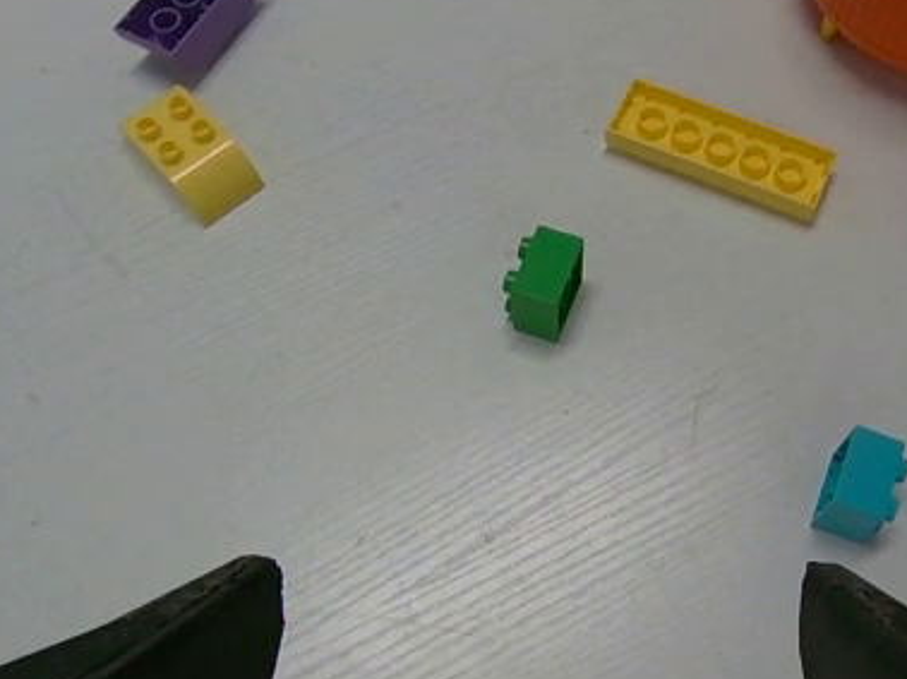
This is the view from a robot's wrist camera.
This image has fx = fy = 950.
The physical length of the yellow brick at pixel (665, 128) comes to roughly 10 cm.
